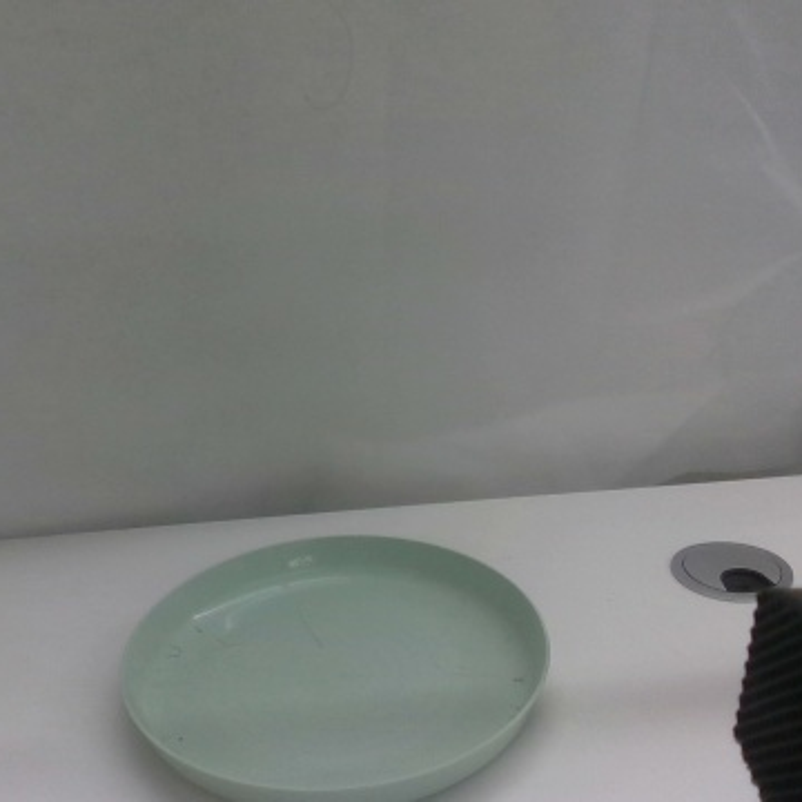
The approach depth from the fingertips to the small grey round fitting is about 13.8 in.
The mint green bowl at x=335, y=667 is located 13.5 in from the end effector's fingertips.
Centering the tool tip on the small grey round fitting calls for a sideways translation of 8.3 in to the right.
